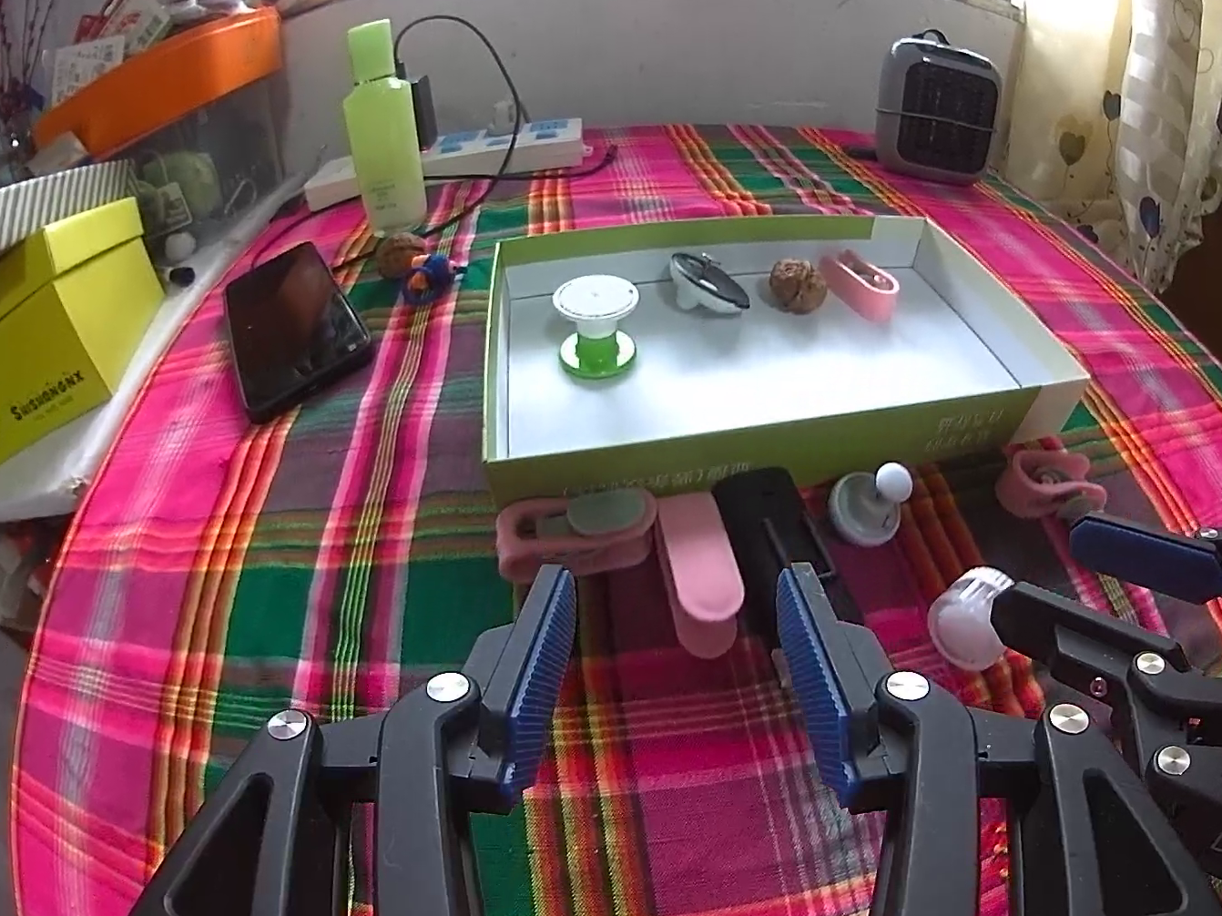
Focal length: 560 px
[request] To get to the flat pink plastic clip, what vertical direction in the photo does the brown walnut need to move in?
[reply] Down.
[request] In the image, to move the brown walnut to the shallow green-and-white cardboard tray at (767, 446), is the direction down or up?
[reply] Down.
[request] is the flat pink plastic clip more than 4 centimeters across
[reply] No.
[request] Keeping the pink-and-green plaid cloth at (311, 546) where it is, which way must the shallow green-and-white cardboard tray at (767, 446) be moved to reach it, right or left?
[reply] Left.
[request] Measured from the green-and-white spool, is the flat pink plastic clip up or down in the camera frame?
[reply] Down.
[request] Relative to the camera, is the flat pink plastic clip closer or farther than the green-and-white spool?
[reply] Closer.
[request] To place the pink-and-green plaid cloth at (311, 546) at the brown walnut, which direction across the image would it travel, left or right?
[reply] Right.
